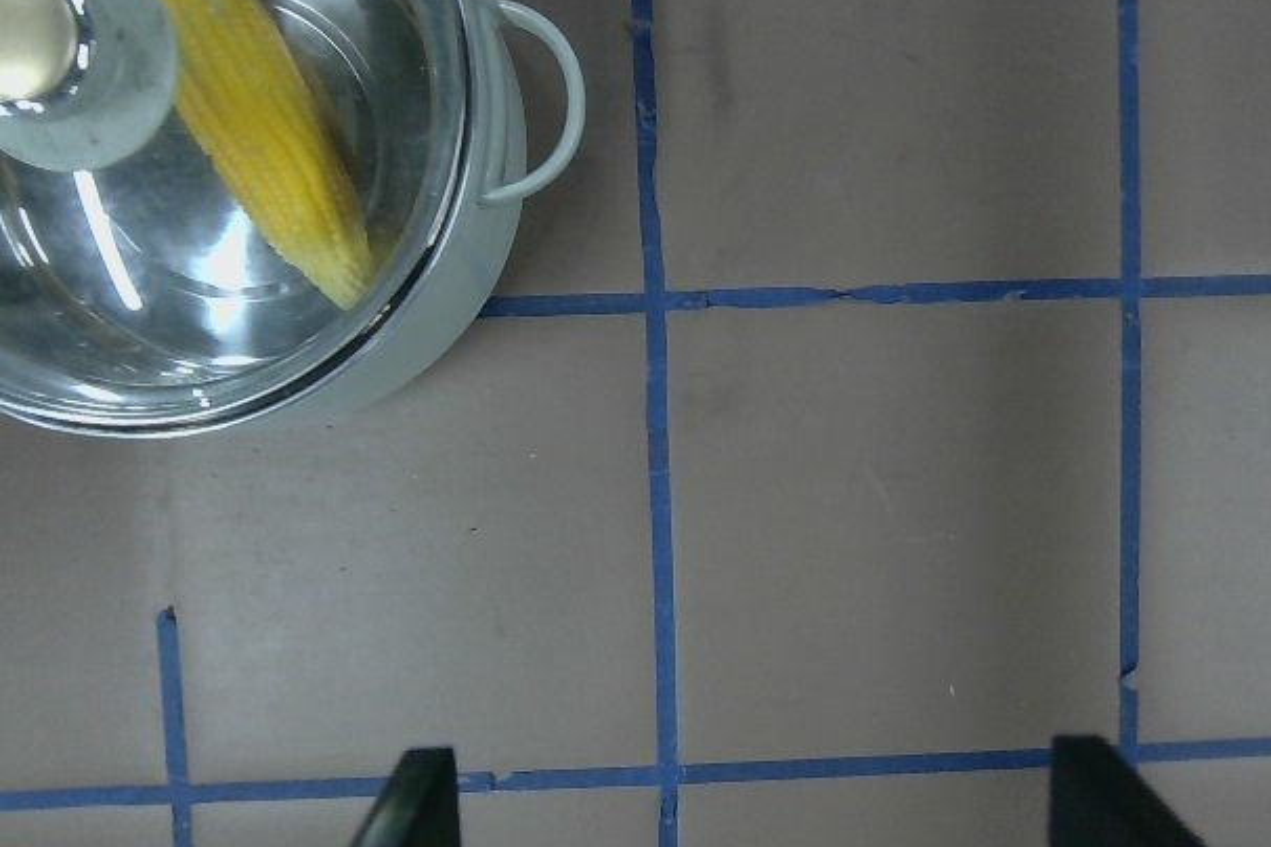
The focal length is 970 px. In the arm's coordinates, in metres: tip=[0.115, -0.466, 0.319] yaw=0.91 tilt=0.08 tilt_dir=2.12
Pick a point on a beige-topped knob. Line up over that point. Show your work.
Beige-topped knob: at (38, 32)
Spot straight below the gripper: (683, 518)
Gap right in the picture: about -0.187 m
Gap up in the picture: about 0.167 m
Picture right, in the arm's axes = (cos(yaw), sin(yaw)) = (cos(0.91), sin(0.91)) = (0.614, 0.790)
Picture up, in the arm's axes = (-sin(yaw), cos(yaw)) = (-0.790, 0.614)
Move = gap right * picture right + gap up * picture up = -0.187 * (0.614, 0.790) + 0.167 * (-0.790, 0.614) = (-0.247, -0.045) m
Target = tip + move = (0.115, -0.466) + (-0.247, -0.045) = (-0.132, -0.511) m
Distance to move = sqrt((-0.247)^2 + (-0.045)^2) = 0.251 m
Lined up before moving (within 0.02 m)? 0.251 >= 0.02, so no
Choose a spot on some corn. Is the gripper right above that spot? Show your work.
Corn: at (244, 97)
Spot straight below the gripper: (683, 518)
Gap right in the picture: about -0.171 m
Gap up in the picture: about 0.180 m
Picture right, in the arm's axes = (cos(yaw), sin(yaw)) = (cos(0.91), sin(0.91)) = (0.614, 0.790)
Picture up, in the arm's axes = (-sin(yaw), cos(yaw)) = (-0.790, 0.614)
Move = gap right * picture right + gap up * picture up = -0.171 * (0.614, 0.790) + 0.180 * (-0.790, 0.614) = (-0.247, -0.025) m
Target = tip + move = (0.115, -0.466) + (-0.247, -0.025) = (-0.132, -0.491) m
Distance to move = sqrt((-0.247)^2 + (-0.025)^2) = 0.248 m
Lined up (within 0.02 m)? 0.248 >= 0.02, so no
